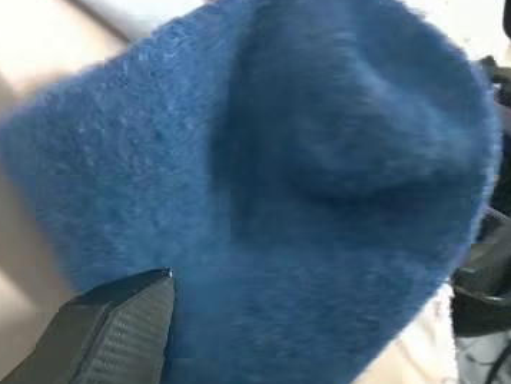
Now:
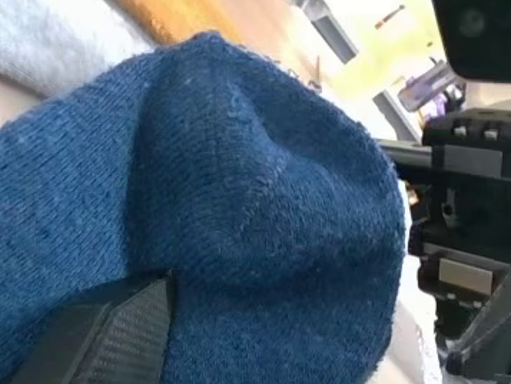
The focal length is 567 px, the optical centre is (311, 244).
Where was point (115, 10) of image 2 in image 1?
out of view
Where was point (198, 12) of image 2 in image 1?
out of view
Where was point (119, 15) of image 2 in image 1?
out of view
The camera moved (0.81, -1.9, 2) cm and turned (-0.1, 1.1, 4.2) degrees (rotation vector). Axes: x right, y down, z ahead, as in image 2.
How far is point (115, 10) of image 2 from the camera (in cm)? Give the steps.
In image 1: out of view, so can't triangulate
Depth ≈ 19.4 cm
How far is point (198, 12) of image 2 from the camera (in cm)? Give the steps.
In image 1: out of view, so can't triangulate
Depth ≈ 24.7 cm
